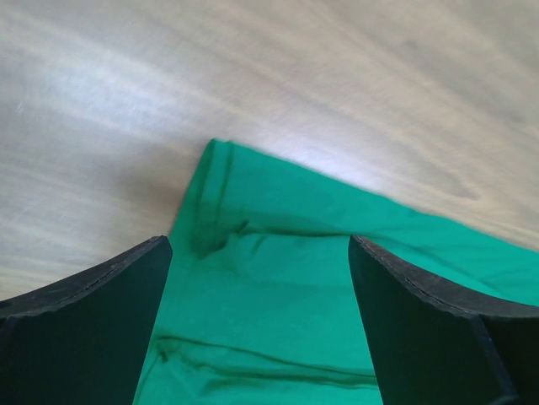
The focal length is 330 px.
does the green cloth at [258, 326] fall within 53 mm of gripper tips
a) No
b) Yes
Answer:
a) No
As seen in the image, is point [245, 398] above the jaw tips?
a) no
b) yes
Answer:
a) no
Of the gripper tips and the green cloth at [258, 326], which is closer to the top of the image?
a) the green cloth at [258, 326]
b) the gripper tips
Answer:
b) the gripper tips
